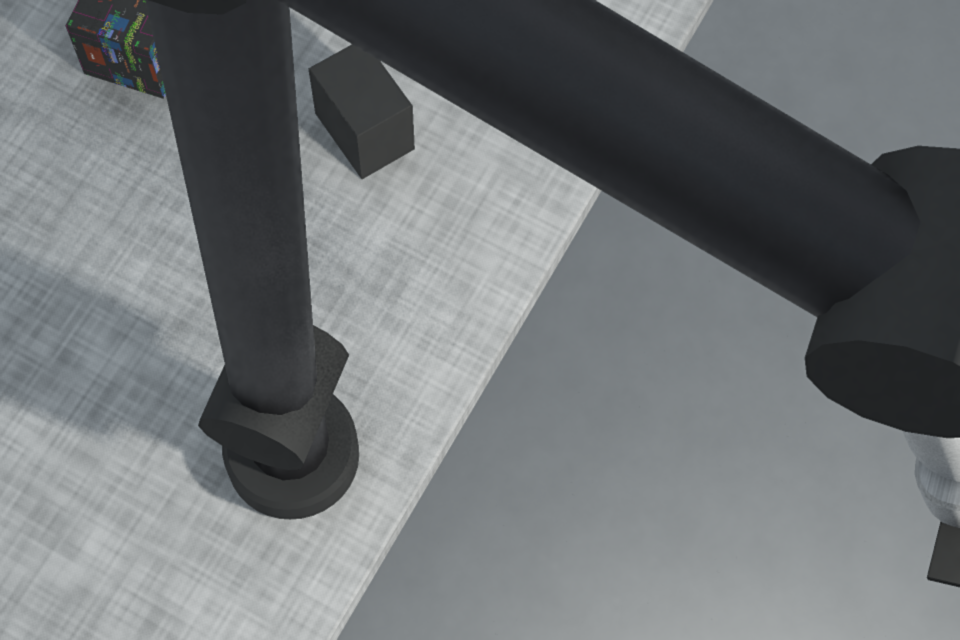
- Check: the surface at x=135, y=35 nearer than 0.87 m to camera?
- no
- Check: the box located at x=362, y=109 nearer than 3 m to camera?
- yes
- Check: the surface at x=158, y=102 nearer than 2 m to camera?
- yes
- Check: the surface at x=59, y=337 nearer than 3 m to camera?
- yes
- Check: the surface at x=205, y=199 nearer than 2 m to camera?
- yes
